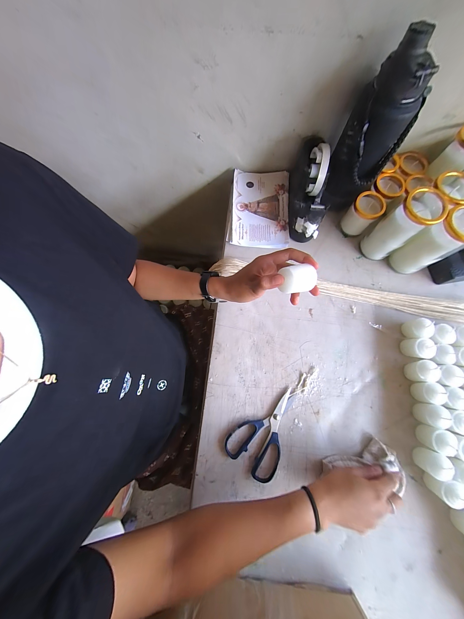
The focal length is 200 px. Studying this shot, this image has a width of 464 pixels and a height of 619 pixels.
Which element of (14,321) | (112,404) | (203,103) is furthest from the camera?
(203,103)

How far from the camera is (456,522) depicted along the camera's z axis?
13.57 inches

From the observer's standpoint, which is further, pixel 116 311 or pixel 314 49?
pixel 314 49

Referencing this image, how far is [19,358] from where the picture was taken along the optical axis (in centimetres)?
14.8

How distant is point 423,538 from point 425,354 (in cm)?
31.4

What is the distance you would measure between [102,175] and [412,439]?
98.9cm

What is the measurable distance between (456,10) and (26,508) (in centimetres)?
75.6

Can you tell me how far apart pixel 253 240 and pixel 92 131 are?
48.4 cm

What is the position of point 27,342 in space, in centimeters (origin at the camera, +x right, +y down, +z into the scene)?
(-15.2, 2.5, 15.2)

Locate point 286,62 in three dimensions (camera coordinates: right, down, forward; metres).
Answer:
(0.097, -0.437, 0.361)

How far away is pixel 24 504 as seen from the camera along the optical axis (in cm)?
15.6

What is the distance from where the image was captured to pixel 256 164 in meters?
0.531

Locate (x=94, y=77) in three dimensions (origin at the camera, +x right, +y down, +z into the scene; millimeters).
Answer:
(-278, -468, 412)

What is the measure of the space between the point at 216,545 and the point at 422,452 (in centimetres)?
37.9

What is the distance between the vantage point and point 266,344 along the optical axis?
436mm

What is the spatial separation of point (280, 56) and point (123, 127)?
373mm

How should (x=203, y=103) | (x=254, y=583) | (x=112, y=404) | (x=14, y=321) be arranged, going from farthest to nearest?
(x=203, y=103)
(x=254, y=583)
(x=112, y=404)
(x=14, y=321)

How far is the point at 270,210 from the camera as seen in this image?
51.5 centimetres

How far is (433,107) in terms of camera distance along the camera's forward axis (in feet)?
1.297

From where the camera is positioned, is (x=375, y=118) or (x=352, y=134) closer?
(x=375, y=118)

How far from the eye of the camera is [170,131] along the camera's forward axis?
483mm

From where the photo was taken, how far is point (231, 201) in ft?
1.724

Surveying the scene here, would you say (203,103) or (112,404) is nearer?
(112,404)
